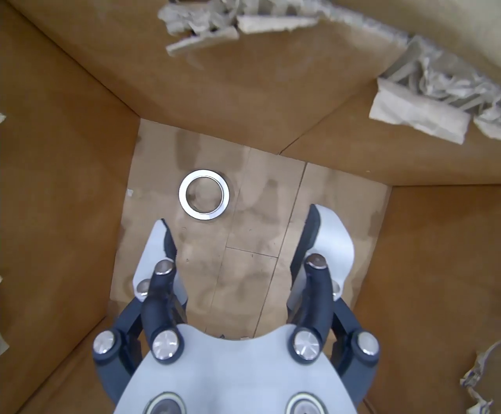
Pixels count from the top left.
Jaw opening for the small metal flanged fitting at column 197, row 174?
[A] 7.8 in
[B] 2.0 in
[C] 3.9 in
[B]
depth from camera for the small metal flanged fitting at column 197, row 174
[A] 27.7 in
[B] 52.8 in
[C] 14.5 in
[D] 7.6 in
[D]
